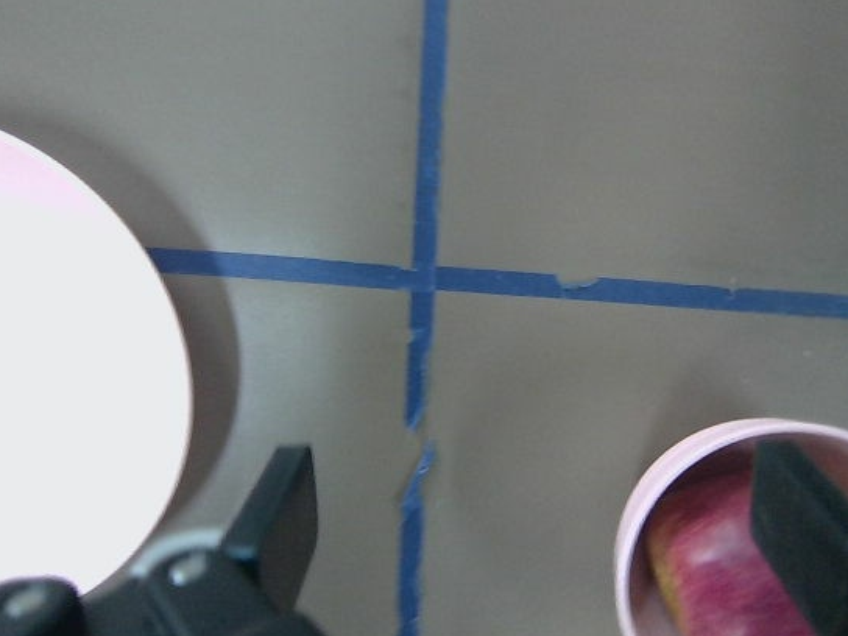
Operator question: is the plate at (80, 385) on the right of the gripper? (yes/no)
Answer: no
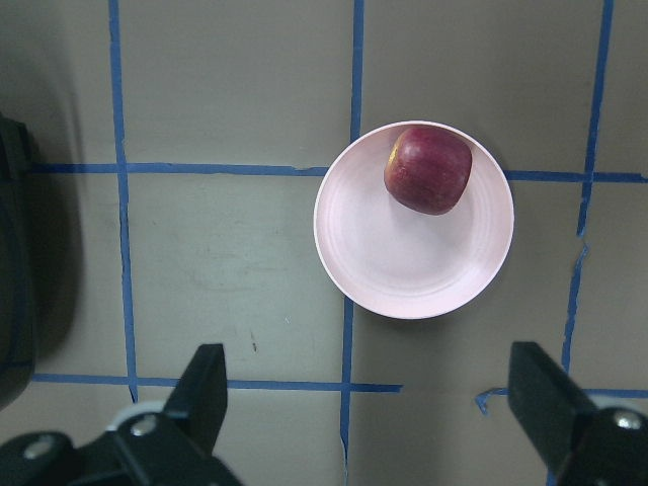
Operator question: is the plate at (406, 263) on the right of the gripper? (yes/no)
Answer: yes
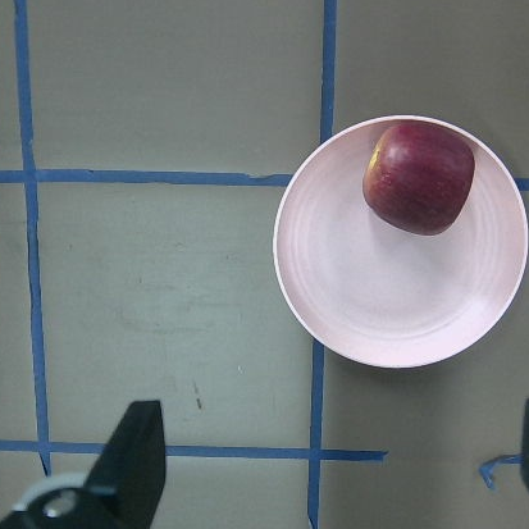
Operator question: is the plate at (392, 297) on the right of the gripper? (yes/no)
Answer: yes
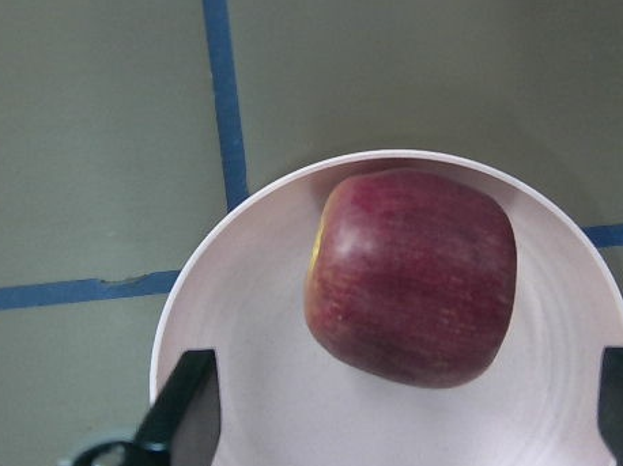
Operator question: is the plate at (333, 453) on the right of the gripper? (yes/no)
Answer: no
